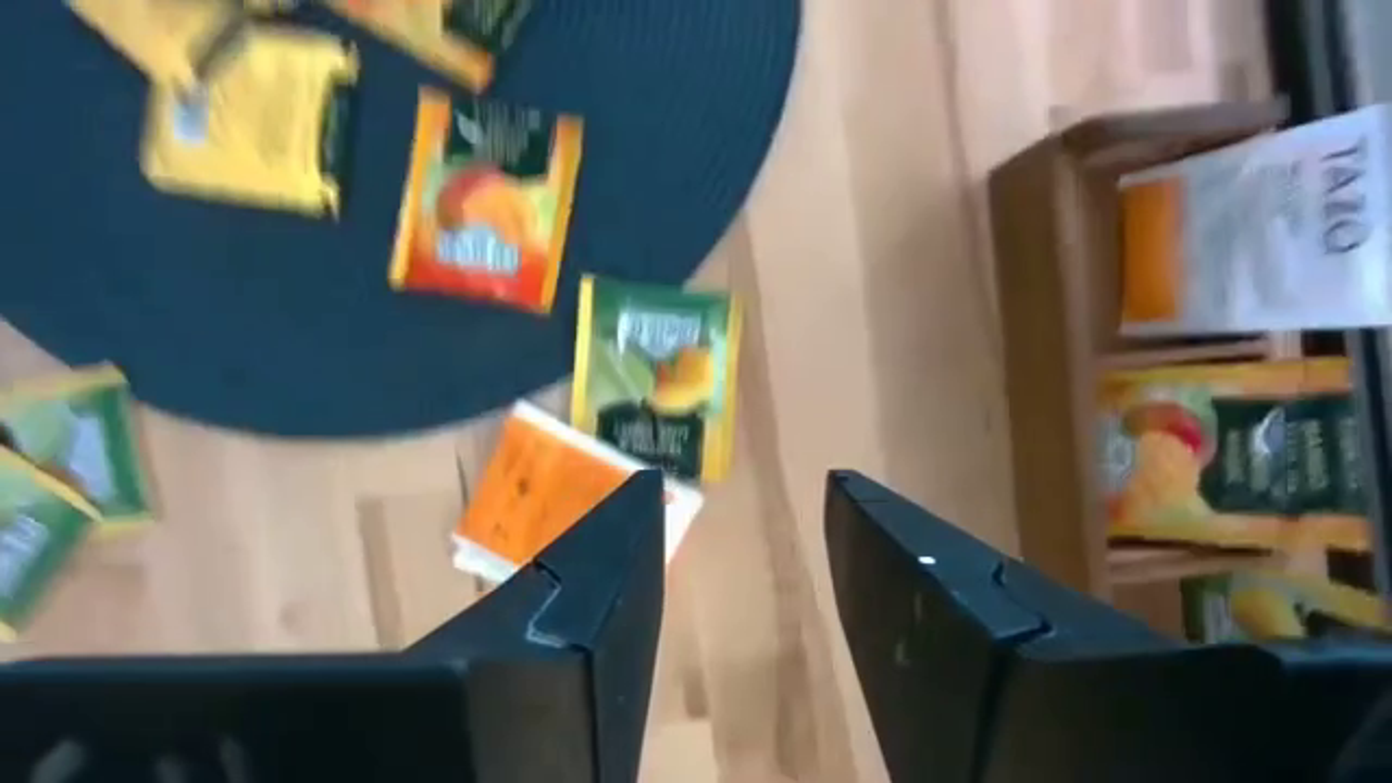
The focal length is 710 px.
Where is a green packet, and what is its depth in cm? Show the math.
Pixel: (653, 375)
Opposite edges: (572, 374), (733, 387)
Apparent size = √((733 - 572)² + (387 - 374)²) = 162 px
Real size ≈ 6.5 cm
Distance from the camera = focal length × real size / apparent size = 710 × 6.5 / 162 = 28.5 cm
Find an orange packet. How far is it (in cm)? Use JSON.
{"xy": [555, 486], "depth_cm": 27.7}
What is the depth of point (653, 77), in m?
0.287
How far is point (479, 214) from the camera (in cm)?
28.1
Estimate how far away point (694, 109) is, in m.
0.288
